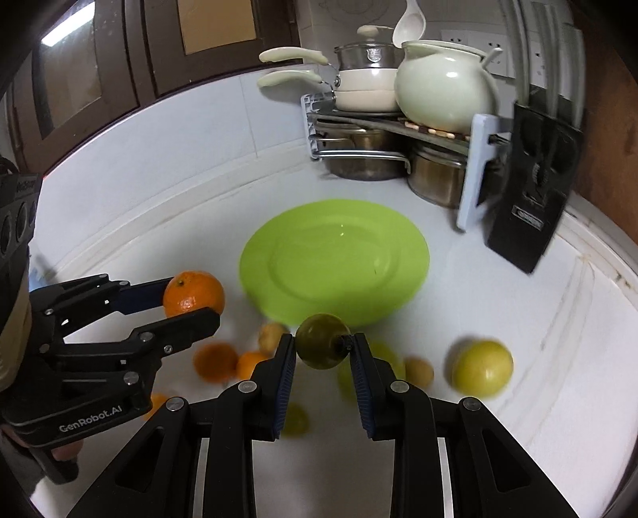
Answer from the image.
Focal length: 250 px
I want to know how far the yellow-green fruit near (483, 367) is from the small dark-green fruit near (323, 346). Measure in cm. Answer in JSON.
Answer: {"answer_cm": 12.2}
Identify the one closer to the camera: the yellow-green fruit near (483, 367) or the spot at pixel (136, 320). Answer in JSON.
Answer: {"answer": "yellow-green fruit near (483, 367)"}
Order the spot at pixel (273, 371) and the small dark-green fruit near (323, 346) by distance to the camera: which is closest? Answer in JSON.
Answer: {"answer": "spot at pixel (273, 371)"}
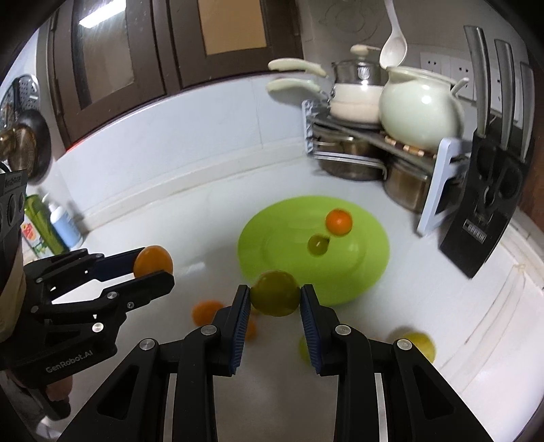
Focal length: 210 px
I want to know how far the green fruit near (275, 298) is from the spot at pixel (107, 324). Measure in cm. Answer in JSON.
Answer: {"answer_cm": 9.5}
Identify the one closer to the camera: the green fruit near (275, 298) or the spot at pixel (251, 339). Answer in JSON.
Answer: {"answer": "green fruit near (275, 298)"}
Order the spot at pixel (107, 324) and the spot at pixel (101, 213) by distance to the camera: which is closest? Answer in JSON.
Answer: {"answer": "spot at pixel (107, 324)"}
